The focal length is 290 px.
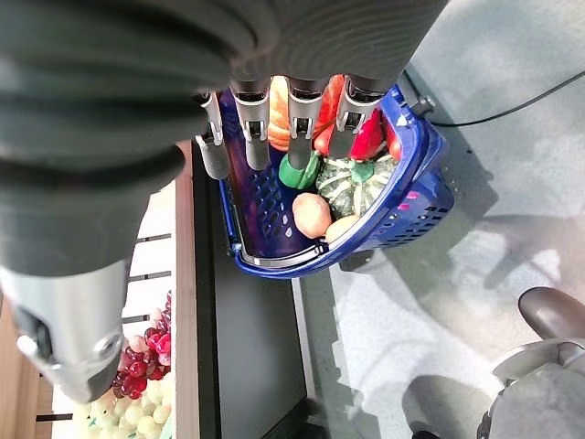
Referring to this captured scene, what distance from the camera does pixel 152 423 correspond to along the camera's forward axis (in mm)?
462

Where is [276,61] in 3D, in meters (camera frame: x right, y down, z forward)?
(-0.001, -0.048, 0.080)

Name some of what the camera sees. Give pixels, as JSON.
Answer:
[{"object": "basket", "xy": [266, 210]}]

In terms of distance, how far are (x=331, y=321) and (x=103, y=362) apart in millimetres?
730

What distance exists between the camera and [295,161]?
0.598ft

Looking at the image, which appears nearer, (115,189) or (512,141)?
(115,189)

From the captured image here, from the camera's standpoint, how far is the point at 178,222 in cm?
41.7

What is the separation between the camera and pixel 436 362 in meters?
0.588

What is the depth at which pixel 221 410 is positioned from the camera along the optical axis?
41.4 cm

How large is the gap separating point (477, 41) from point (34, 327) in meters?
0.792

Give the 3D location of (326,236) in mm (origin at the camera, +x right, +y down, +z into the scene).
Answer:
(83, 3, 515)

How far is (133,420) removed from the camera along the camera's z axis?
0.467 m

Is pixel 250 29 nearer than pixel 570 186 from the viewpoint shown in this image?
Yes

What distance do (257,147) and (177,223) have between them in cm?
28.7

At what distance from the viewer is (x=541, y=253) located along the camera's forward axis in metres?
0.489

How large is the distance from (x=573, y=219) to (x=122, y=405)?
788mm

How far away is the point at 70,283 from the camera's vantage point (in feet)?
0.206

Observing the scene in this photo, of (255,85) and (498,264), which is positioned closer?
(255,85)
